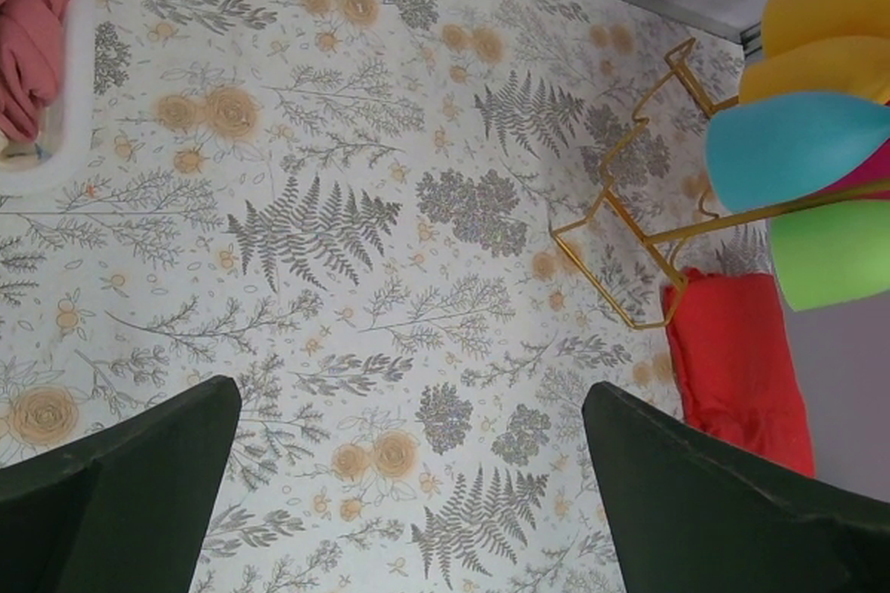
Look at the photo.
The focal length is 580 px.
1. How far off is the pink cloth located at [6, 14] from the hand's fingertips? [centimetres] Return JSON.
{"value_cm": 31.6}
